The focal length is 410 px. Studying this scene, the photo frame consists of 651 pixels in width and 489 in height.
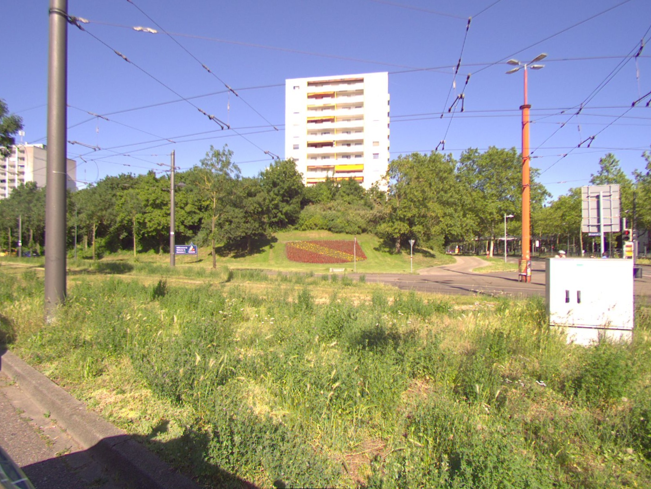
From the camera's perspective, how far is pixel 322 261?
142 feet

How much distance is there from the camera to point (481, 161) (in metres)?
73.3

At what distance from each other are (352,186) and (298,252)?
66.0 ft

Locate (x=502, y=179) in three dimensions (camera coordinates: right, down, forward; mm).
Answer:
(29660, -10594, 69527)

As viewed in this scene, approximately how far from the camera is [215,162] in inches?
999

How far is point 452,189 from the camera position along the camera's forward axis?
239 feet

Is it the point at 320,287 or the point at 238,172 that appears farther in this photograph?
the point at 238,172

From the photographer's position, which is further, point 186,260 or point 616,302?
point 186,260

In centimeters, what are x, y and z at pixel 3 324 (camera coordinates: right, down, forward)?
(-524, 127, 639)

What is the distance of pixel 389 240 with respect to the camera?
52.6m

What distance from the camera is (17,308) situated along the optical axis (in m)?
7.41

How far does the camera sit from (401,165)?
4763 centimetres

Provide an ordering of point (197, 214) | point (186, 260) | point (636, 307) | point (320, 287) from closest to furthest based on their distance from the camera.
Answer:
point (636, 307) → point (320, 287) → point (186, 260) → point (197, 214)

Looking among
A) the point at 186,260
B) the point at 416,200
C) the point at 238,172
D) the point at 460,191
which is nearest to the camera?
the point at 238,172

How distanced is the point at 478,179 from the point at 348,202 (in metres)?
27.4

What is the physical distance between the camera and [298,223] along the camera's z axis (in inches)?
2111

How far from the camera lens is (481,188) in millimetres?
80261

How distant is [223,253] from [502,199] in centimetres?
4901

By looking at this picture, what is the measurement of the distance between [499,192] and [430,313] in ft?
236

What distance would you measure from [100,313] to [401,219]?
4130 cm

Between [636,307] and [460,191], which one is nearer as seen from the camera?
[636,307]

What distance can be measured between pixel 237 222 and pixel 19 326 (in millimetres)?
36536

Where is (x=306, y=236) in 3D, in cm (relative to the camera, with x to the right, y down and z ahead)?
(-249, -100, 5279)
